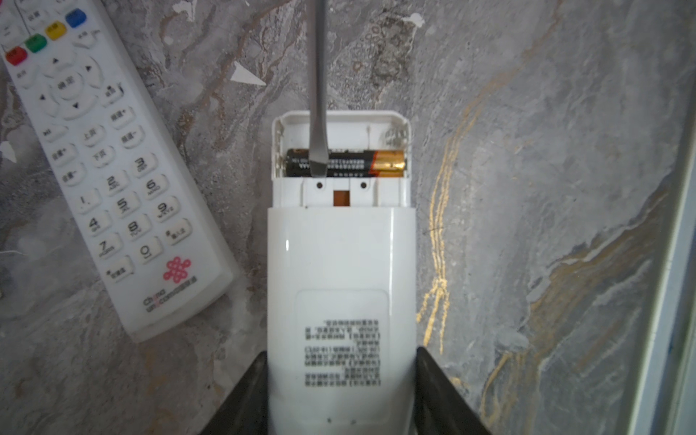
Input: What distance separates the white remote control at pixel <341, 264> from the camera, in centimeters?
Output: approximately 8.2 cm
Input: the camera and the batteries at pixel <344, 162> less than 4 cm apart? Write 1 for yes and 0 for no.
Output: 0
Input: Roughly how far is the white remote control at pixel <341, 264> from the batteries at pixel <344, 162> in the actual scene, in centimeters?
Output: approximately 3.5 cm
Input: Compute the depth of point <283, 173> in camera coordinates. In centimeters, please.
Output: approximately 9.3 cm
